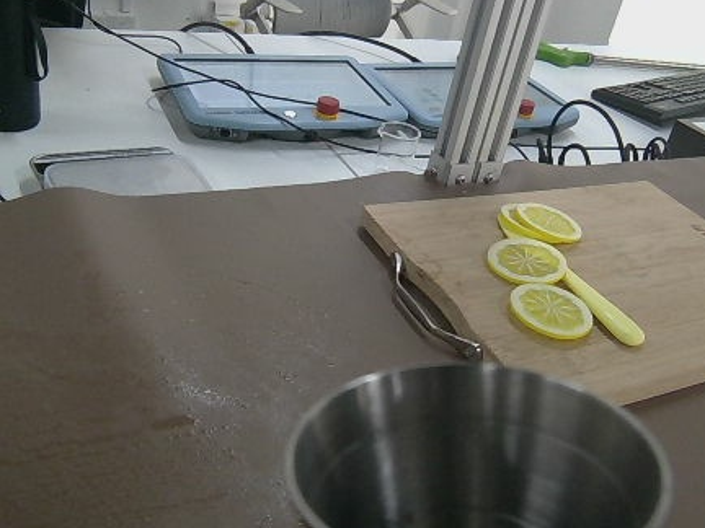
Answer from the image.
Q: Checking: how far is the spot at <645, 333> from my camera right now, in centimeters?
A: 52.1 cm.
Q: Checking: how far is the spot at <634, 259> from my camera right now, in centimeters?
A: 60.6 cm.
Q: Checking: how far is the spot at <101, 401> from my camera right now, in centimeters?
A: 41.1 cm.
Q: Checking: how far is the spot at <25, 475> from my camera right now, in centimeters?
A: 36.5 cm.
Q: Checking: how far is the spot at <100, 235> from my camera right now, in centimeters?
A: 53.3 cm.
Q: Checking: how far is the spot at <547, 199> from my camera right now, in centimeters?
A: 67.1 cm.
